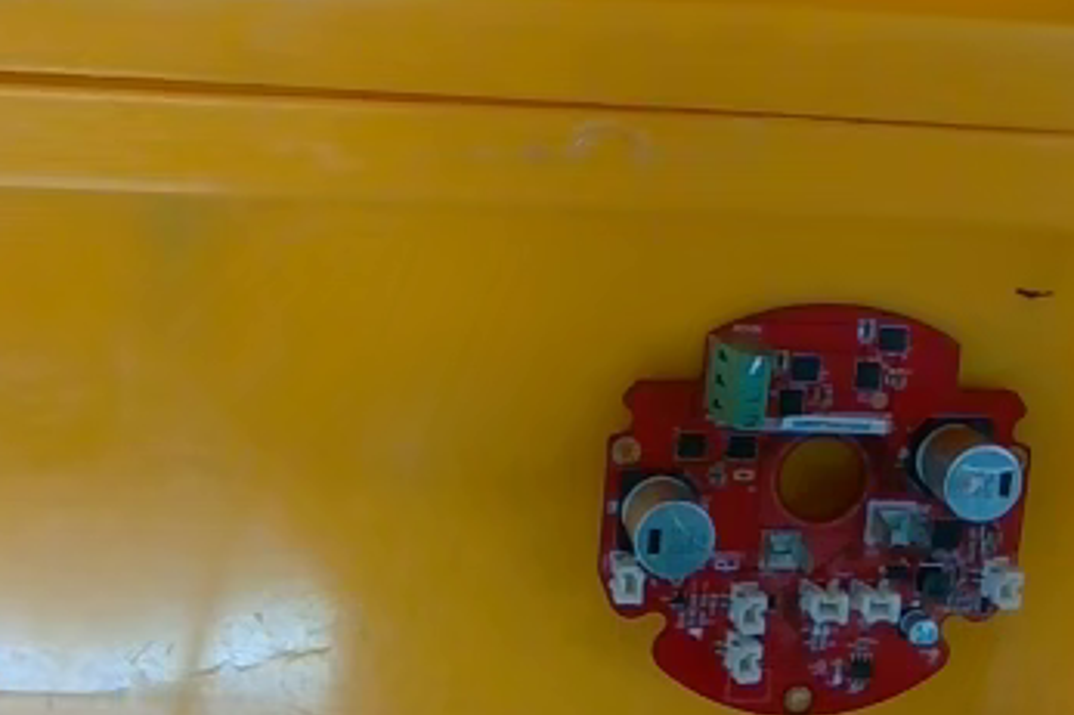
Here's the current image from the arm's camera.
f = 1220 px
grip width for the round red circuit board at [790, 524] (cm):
9.0
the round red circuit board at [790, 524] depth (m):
0.255
